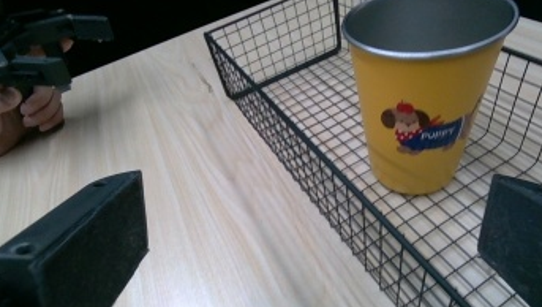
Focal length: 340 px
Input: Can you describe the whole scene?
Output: A yellow cup with a cartoon dog on it stands in a black wire basket on a light wood-grain surface. Dark gripper jaws show at the left and right edges of the view. At the upper left, part of a hand can be seen beside a black device.
Input: distance from the cup at <424, 95> to the point at <229, 252> (cm)? Leave out the unit.
Output: 15.8
Input: How far away from the viewer does the point at <495, 38> sit (cm)? Leave out the unit.
Output: 14.8
Input: closer to camera: the point at <141, 222> or the cup at <424, 95>?
Output: point at <141, 222>
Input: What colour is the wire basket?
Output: The wire basket is black.
Input: How far apart are the point at <106, 252> and the point at <495, 38> in real space, point to point (cm)? Leave out the unit.
Output: 16.9
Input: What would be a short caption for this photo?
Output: Cup in a wire basket
